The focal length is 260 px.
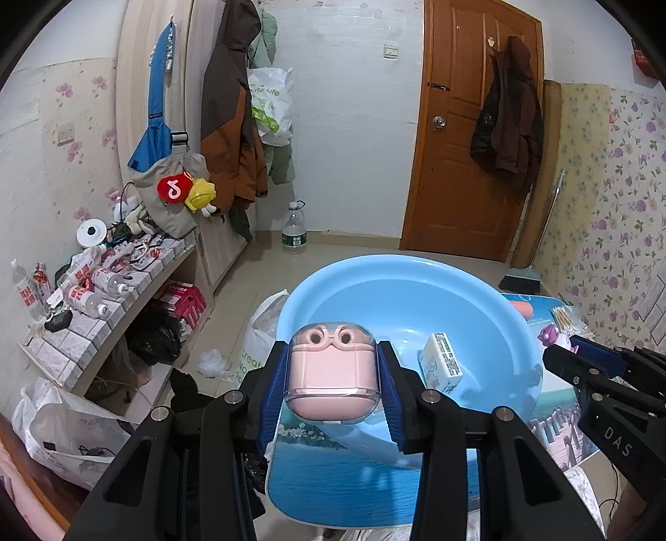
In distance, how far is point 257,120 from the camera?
0.840 metres

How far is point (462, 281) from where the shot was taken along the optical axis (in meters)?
0.291

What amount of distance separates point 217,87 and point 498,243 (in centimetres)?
194.7

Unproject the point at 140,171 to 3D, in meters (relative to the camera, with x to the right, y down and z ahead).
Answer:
(-0.674, -0.390, 0.651)

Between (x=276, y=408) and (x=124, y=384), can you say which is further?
(x=124, y=384)

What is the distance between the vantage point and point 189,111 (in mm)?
655

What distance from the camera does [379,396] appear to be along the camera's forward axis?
9.6 cm

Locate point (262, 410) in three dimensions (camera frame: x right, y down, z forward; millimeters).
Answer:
(-21, 39, 68)

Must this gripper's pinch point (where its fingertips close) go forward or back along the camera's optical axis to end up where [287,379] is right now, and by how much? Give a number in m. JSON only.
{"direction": "back", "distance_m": 0.030}

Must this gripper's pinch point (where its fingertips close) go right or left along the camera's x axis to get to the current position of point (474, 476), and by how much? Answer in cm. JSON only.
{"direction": "right", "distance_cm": 11.2}

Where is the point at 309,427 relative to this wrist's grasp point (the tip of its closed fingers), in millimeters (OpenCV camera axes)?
(-22, 108, 90)

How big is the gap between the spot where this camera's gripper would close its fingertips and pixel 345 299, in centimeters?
16.9

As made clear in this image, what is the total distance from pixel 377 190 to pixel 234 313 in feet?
3.590

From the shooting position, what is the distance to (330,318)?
283 millimetres

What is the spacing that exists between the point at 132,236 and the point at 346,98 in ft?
4.209

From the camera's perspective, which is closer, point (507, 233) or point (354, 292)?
point (354, 292)

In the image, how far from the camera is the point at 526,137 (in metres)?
0.987

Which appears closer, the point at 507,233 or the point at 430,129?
the point at 430,129

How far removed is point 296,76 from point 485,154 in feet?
3.919

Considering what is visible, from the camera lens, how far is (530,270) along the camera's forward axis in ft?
4.209

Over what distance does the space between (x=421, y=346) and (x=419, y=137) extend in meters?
1.401

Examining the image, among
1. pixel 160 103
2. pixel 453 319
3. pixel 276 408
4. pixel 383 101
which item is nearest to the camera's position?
pixel 276 408

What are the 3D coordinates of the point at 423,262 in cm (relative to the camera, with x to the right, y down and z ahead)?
(11.7, -2.5, 31.3)

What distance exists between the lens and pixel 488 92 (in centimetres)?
98.6

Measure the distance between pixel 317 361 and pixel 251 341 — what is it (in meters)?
0.622

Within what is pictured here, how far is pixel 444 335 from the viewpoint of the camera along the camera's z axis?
0.264 metres

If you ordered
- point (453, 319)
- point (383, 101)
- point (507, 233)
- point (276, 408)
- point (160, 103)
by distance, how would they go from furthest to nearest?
1. point (507, 233)
2. point (383, 101)
3. point (160, 103)
4. point (453, 319)
5. point (276, 408)
